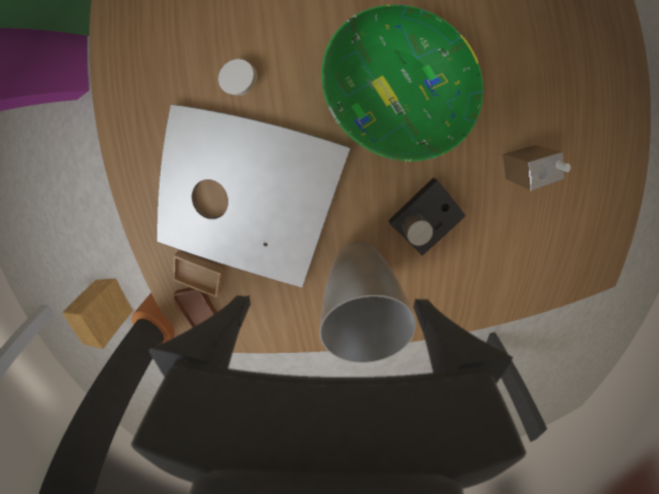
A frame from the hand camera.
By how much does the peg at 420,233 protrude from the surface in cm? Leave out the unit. 2.5
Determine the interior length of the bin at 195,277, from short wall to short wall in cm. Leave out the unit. 6.7
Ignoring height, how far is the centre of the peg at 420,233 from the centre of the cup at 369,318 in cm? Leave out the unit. 8.4
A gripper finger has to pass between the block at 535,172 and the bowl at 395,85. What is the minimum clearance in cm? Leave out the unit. 8.4
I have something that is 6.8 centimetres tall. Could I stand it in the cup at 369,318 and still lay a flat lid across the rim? Yes
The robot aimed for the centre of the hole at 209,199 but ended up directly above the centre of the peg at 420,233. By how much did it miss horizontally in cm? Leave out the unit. 23.9
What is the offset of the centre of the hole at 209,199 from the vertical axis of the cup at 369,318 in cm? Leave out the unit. 19.6
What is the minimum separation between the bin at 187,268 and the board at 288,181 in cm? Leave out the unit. 1.1
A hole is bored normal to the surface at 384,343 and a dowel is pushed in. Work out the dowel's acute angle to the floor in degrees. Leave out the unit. 2
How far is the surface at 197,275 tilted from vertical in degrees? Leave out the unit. 89
